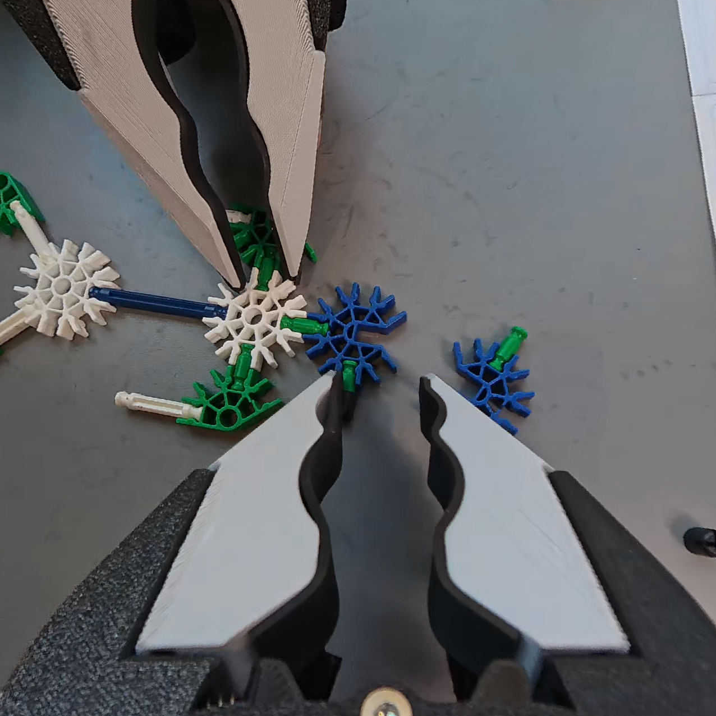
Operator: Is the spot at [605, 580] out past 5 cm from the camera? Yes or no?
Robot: Yes
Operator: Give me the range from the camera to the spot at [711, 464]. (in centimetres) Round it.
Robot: 14 cm
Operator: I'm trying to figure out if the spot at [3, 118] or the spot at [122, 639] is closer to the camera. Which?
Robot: The spot at [122, 639]
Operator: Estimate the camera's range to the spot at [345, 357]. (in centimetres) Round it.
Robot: 16 cm
